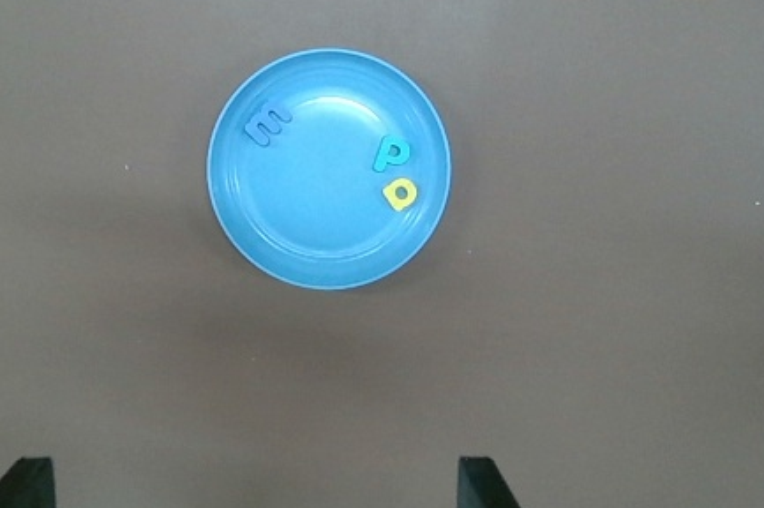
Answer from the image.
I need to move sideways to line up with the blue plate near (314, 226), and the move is 0.02 m right.
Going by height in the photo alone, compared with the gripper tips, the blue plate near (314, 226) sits higher.
